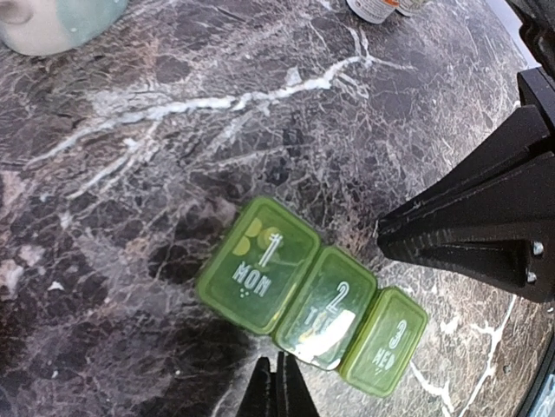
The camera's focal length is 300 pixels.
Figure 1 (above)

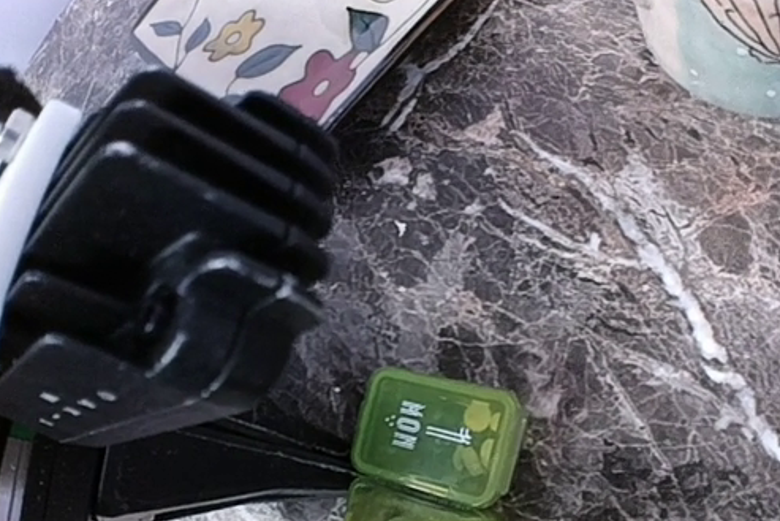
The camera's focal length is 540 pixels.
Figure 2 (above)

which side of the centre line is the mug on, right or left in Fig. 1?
left
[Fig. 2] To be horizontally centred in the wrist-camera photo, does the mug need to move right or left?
left
